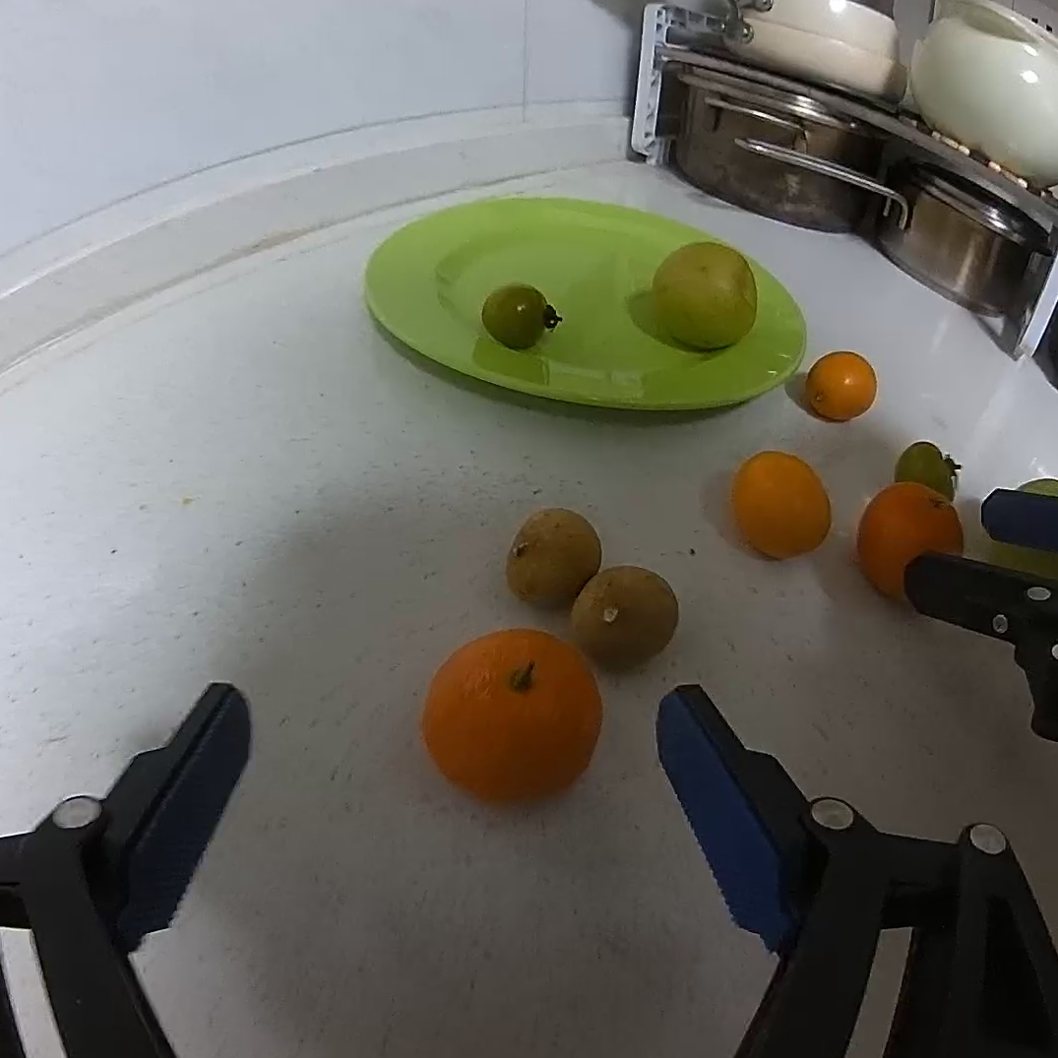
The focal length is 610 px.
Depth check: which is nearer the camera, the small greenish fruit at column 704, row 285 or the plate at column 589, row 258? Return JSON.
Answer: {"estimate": "small greenish fruit"}
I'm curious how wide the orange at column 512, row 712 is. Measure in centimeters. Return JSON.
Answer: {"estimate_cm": 3.9}
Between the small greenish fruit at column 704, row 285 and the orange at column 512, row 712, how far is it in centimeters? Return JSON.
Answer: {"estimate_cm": 19.9}
